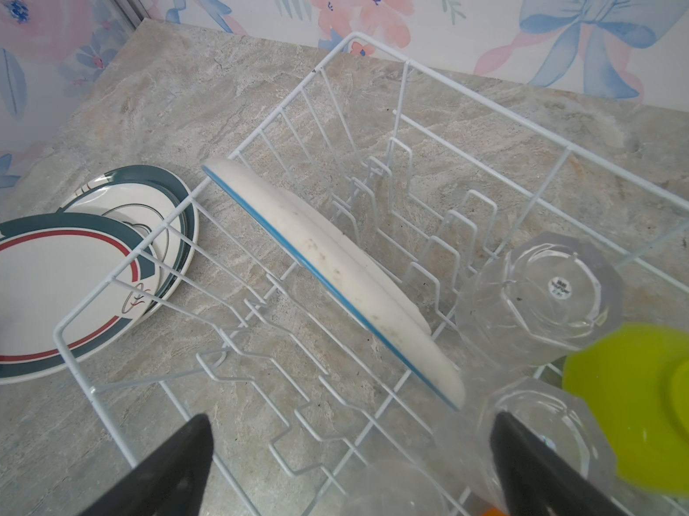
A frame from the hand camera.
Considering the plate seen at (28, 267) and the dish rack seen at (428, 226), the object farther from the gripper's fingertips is the plate.
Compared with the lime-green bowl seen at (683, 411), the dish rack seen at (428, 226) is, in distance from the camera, farther.
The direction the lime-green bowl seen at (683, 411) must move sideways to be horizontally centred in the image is left.
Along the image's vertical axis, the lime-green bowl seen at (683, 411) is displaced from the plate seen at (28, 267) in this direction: down.
